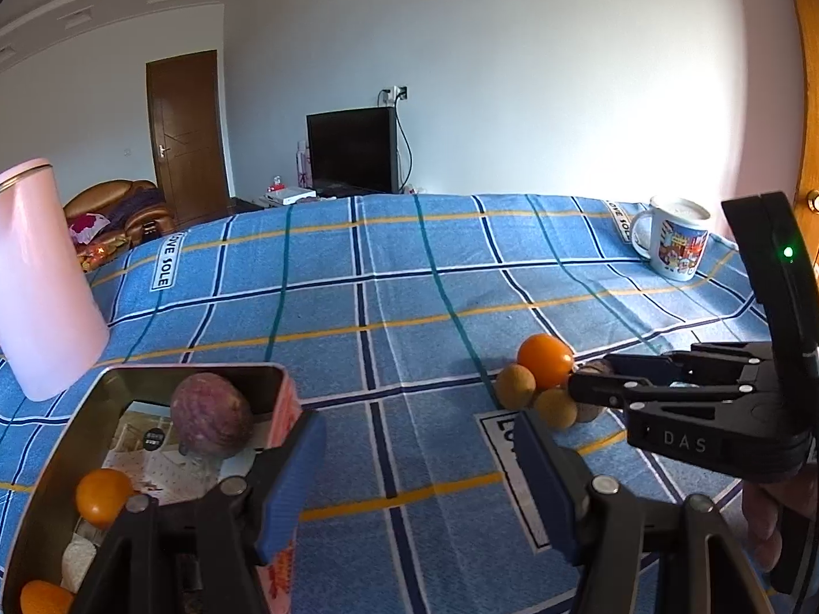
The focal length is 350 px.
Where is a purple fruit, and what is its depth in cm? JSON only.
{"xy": [212, 415], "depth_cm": 15.3}
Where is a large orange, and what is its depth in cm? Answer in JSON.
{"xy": [545, 356], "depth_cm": 22.0}
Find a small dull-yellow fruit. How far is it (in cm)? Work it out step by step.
Location: (516, 384)
Endpoints: (505, 408), (523, 366)
Apparent span = sqrt((523 - 505)^2 + (408 - 366)^2) = 46 px
Physical span ≈ 2.9 cm
Distance from the camera = focal length * physical span / apparent span = 350 * 2.9 / 46 = 22.1 cm
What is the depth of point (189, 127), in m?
2.955
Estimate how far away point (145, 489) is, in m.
0.148
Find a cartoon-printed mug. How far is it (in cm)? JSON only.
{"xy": [676, 236], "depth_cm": 35.3}
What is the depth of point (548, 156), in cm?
116.3
